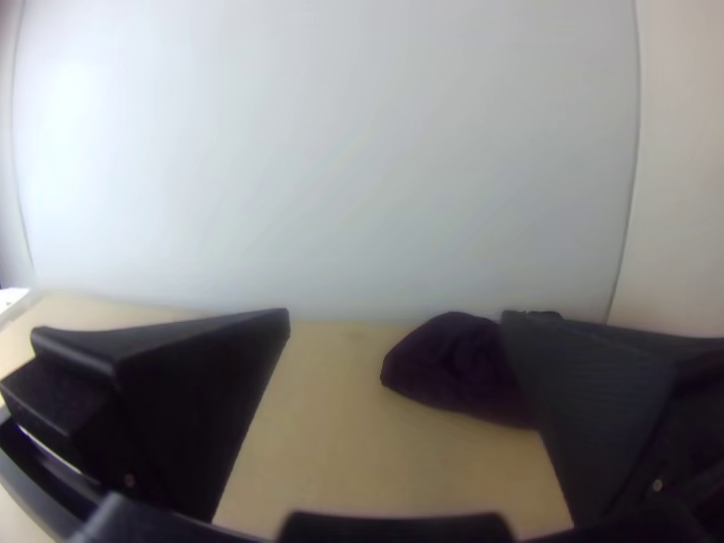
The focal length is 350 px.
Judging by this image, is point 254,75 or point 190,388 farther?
point 254,75

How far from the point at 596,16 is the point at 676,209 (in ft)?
1.465

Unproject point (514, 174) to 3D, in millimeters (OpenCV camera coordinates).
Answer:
(290, -182, 596)

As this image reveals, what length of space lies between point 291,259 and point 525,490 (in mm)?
586

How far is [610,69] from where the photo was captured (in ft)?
1.561

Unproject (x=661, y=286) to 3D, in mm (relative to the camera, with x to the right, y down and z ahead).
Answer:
(662, 57, 559)

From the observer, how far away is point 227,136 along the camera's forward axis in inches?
23.84

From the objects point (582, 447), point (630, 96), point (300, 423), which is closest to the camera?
point (582, 447)

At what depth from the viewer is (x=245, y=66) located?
0.546 meters

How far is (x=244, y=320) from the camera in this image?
88 millimetres

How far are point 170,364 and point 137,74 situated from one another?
820 millimetres

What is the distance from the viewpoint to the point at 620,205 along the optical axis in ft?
1.962

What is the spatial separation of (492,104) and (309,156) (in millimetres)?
355

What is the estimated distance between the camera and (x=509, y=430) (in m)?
0.369

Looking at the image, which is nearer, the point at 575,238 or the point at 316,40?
the point at 316,40

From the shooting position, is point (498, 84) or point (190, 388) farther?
point (498, 84)

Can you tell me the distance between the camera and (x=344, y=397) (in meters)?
0.453

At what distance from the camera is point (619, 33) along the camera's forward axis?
435 mm

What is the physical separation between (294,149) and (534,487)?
2.112ft

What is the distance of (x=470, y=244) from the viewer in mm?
664

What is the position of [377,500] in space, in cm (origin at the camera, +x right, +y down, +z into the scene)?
(0.9, 24.0, 30.3)

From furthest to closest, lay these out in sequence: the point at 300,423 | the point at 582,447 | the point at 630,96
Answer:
the point at 630,96 → the point at 300,423 → the point at 582,447

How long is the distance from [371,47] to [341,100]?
0.112 metres
